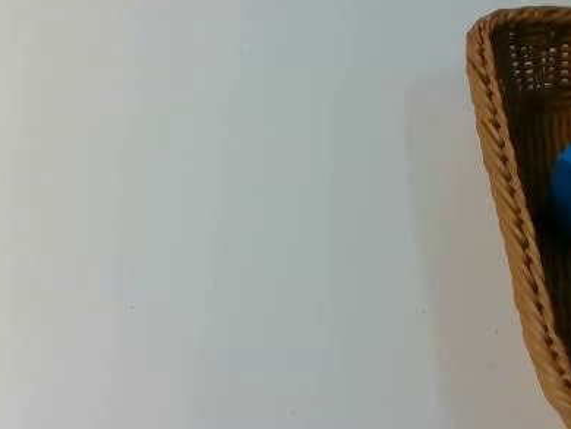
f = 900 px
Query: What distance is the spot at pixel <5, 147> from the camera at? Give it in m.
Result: It's 0.584 m away.
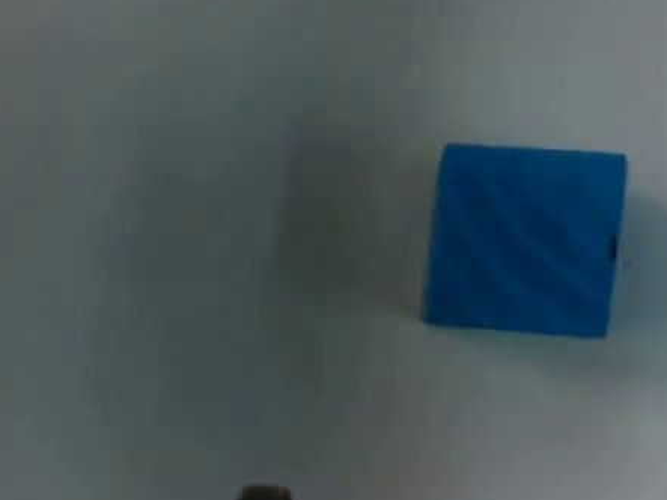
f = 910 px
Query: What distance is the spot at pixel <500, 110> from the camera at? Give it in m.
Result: It's 0.307 m away.
